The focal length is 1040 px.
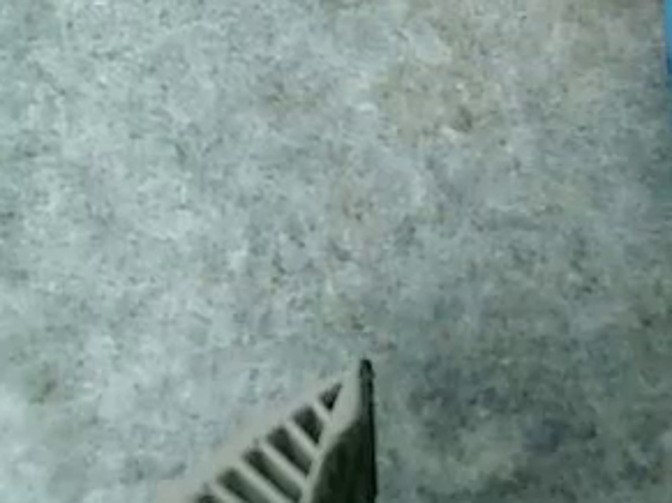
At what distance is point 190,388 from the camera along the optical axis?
15.4 cm

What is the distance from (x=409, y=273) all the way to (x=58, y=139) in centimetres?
5.8

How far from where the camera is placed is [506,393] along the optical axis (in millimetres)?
146

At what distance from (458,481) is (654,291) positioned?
39 mm

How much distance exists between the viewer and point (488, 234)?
15.2cm

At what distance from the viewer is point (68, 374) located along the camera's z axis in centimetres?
15.7

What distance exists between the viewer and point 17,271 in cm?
16.3

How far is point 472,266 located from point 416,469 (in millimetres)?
30

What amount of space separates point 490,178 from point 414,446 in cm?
4.1

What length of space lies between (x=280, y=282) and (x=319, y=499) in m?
0.05

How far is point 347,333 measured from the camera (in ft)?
0.50

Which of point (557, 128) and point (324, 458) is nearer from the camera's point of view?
point (324, 458)

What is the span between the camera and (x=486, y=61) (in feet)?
0.52

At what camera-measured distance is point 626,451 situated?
141 mm

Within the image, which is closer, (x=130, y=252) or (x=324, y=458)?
(x=324, y=458)

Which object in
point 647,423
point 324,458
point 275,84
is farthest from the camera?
point 275,84

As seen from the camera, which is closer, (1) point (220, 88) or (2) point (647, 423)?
(2) point (647, 423)

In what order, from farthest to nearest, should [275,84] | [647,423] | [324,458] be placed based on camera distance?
1. [275,84]
2. [647,423]
3. [324,458]

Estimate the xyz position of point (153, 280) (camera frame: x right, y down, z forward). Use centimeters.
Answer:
(-2.6, 0.4, 15.9)

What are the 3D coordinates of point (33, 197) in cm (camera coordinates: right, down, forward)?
(-4.5, -0.8, 16.5)

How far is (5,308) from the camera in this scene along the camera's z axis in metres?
0.16

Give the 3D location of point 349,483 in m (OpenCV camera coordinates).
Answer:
(0.002, 0.026, 0.118)

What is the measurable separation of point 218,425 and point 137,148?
0.04 m
